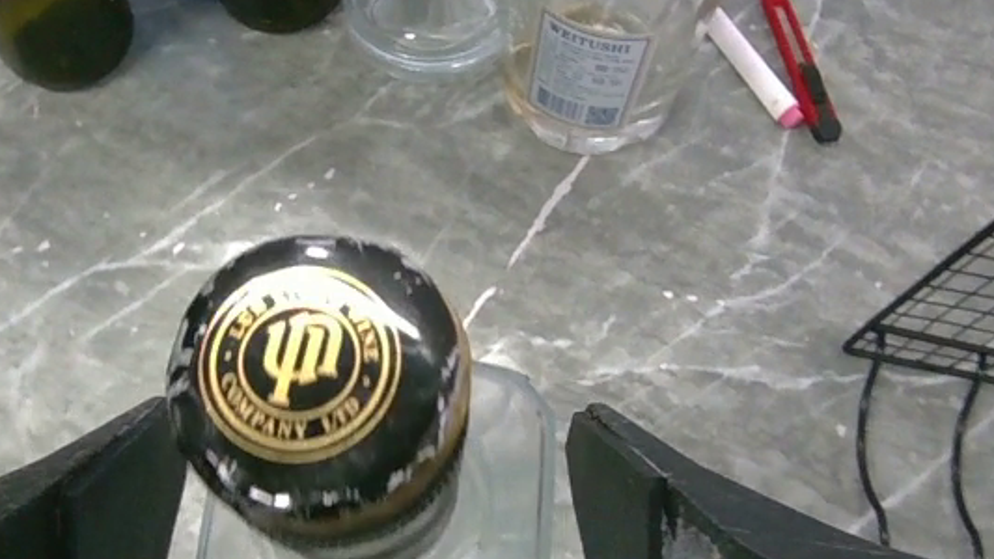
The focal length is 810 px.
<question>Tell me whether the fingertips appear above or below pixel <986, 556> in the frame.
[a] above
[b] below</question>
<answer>[a]</answer>
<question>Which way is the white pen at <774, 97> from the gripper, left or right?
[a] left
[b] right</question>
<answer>[b]</answer>
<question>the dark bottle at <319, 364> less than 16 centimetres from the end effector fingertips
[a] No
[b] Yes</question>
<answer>[b]</answer>
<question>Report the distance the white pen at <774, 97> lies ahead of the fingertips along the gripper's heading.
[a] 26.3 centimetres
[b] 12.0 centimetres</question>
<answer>[a]</answer>
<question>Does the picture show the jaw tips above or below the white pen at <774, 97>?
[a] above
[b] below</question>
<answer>[b]</answer>
